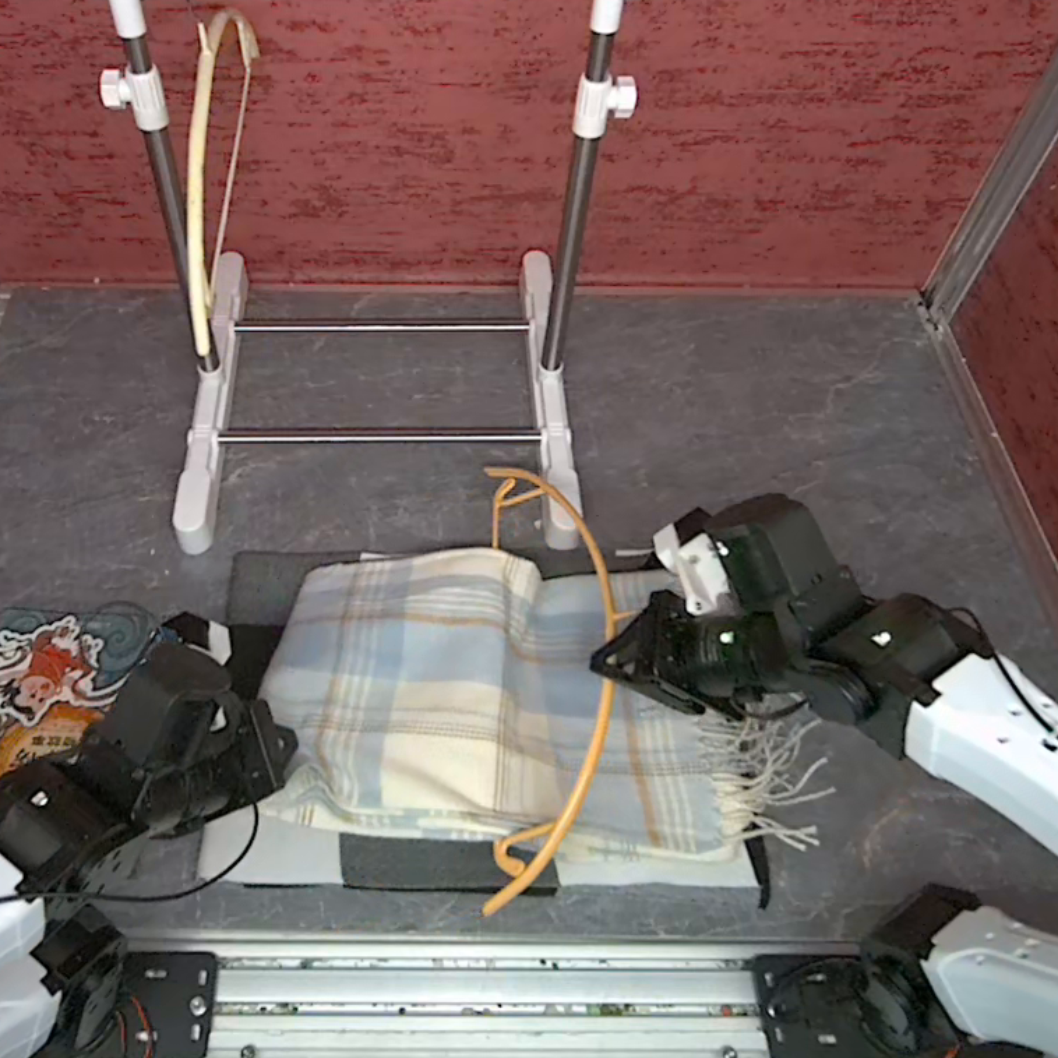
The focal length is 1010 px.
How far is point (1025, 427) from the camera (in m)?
1.120
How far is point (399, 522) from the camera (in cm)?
103.1
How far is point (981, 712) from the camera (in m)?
0.530
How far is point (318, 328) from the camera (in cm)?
118.4
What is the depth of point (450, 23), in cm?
98.8
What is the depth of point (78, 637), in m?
0.939
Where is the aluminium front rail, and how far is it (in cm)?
(300, 1015), 76.8 cm
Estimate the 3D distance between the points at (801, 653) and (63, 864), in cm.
44.2
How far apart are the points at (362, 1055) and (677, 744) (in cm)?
34.1
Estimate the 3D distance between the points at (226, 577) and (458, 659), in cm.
25.3
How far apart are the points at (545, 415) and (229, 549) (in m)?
0.355
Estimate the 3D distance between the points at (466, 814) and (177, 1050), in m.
0.265
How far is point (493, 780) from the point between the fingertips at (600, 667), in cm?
12.1
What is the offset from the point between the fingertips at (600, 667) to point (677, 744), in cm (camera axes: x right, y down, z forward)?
7.6, 8.2, 5.9
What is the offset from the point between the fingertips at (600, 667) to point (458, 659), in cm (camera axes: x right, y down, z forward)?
-10.9, 1.3, 7.3
